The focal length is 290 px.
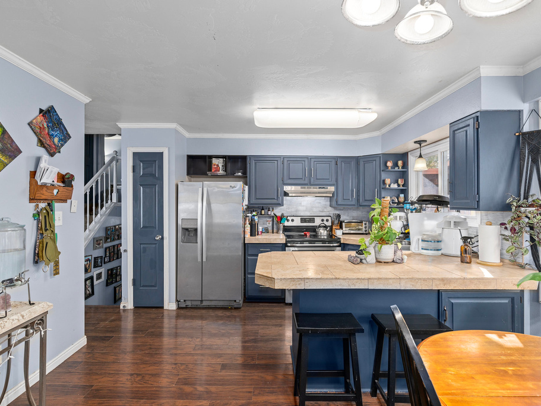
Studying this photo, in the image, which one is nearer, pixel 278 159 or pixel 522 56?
pixel 522 56

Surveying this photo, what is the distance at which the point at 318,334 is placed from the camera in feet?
5.94

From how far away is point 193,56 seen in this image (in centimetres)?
210

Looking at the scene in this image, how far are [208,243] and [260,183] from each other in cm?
121

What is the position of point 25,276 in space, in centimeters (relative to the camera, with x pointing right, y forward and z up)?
(-185, 219, -55)

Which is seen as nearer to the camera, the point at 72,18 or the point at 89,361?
the point at 72,18

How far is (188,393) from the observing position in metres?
2.13

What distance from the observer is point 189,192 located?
3871mm

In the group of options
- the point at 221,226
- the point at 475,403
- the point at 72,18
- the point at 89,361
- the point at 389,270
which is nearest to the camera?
the point at 475,403

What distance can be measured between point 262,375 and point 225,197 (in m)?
2.18

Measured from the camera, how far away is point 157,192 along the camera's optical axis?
12.8 ft

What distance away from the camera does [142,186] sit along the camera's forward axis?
153 inches

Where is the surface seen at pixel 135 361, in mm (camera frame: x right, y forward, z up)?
(-1197, 2564, -1401)

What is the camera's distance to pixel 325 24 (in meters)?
1.73

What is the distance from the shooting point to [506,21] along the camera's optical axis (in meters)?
1.74

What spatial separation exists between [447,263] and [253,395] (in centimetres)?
185

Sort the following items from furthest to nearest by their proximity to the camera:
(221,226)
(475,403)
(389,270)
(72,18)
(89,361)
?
1. (221,226)
2. (89,361)
3. (389,270)
4. (72,18)
5. (475,403)

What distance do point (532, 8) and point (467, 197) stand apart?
1.40 m

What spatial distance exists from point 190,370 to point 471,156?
2.97 metres

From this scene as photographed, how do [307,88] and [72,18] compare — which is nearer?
[72,18]

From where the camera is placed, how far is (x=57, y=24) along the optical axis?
5.64 ft

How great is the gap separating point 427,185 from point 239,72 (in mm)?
3020

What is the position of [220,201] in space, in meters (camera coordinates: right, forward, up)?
(-0.67, 3.88, 0.02)
